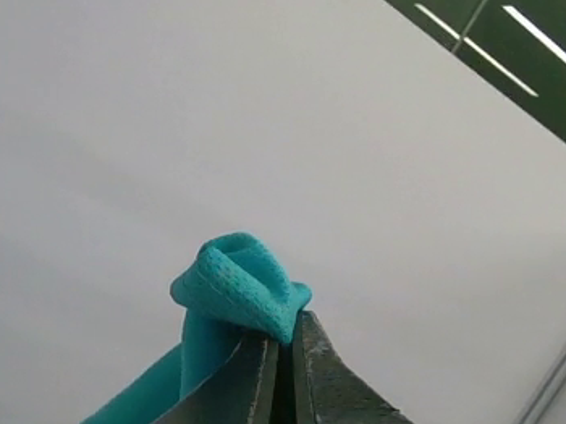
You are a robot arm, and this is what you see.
Prompt: Which is farther from the spot the photo was taken from, the point at [565, 248] or the point at [304, 347]? Answer in JSON.
Response: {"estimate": "point at [565, 248]"}

Prompt: is the point at [409, 290] nearer to camera compared to the cloth located at [238, 287]
Answer in JSON.
Response: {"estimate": false}

Prompt: Distance of the point at [332, 329] relative to the cloth located at [238, 287], in metres? Roughly is fine. Answer in JSON.
Response: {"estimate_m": 0.87}

Prompt: Range to the point at [490, 152], in metres? Roughly is fine. Answer in JSON.
Response: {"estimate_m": 0.98}

